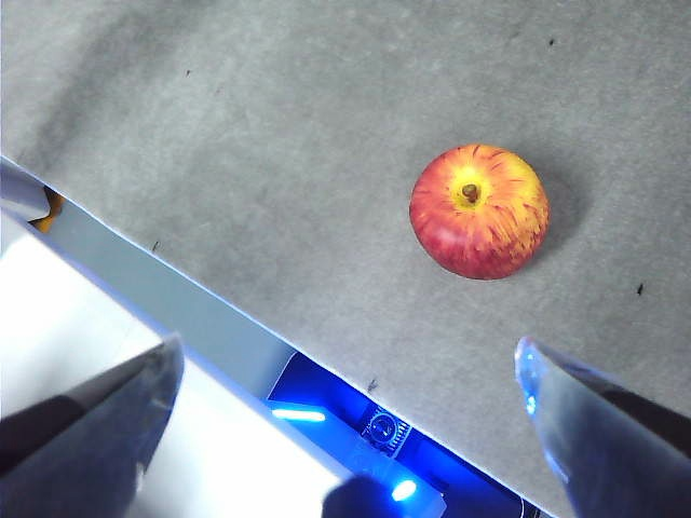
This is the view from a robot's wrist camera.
### How far should the hand move laterally to line up with the apple seen at (478,200)?
6.5cm to the right

### What's the range from the camera to the apple seen at (478,200)?
approximately 25.1cm

### In the gripper frame, how far must I translate up or down so I'm aligned with the apple seen at (478,200)?
0.9cm up

